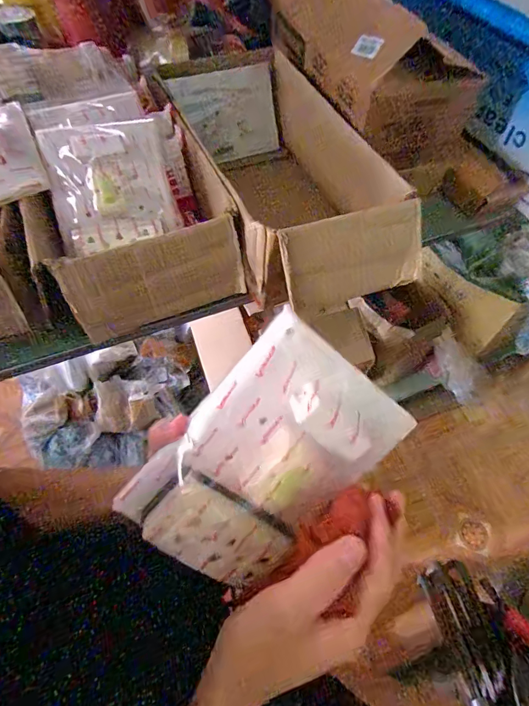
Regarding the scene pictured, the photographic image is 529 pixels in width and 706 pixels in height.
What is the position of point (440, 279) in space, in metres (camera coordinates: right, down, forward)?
(0.457, -0.193, 1.010)

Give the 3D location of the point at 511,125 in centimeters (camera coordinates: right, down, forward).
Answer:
(40.6, -37.3, 63.0)

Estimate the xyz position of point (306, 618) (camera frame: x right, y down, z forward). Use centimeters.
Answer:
(2.5, 15.7, 23.7)

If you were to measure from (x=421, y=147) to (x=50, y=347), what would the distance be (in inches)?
24.83

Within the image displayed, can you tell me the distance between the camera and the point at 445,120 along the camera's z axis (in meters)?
0.595

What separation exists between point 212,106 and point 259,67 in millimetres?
101

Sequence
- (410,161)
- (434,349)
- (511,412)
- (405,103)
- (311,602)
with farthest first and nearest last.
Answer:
(511,412)
(434,349)
(410,161)
(405,103)
(311,602)

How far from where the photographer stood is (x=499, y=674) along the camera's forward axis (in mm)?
755

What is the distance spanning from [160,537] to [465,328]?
3.254 ft

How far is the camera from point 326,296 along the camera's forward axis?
50.1 centimetres

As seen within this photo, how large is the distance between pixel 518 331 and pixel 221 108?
33.69 inches

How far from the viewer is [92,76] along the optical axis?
0.533 m

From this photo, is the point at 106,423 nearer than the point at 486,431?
Yes

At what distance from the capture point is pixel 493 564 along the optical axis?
1.039m

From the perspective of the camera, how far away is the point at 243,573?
0.280m

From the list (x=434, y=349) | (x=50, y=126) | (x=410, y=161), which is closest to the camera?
(x=50, y=126)

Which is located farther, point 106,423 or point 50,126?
point 106,423

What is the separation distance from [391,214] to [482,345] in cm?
70.0

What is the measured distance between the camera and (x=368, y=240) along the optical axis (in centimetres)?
47.9

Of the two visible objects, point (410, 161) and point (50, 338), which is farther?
point (410, 161)

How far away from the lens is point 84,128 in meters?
0.460

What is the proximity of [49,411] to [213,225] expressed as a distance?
72.7 centimetres

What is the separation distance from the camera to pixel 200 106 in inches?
26.35
